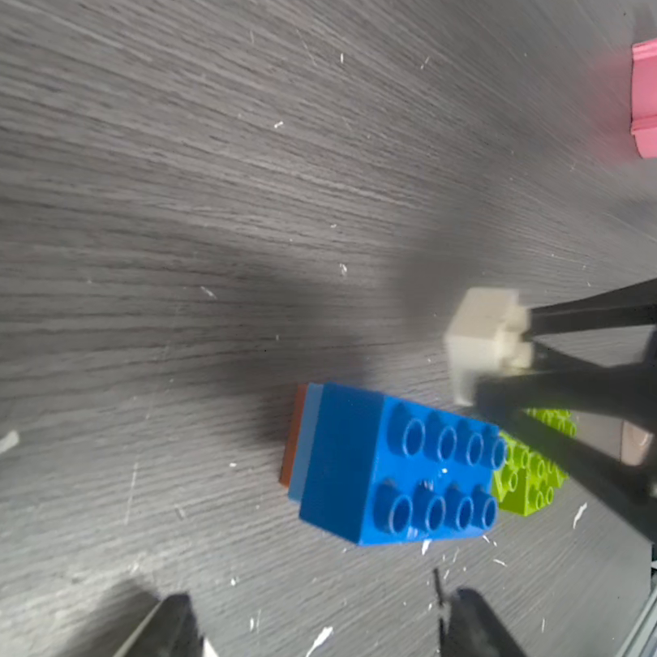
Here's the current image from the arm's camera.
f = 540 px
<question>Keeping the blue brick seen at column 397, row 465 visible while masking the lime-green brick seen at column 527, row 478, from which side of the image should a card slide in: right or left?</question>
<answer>Right</answer>
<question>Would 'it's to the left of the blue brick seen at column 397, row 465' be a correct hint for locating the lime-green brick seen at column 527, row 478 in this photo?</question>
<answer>No</answer>
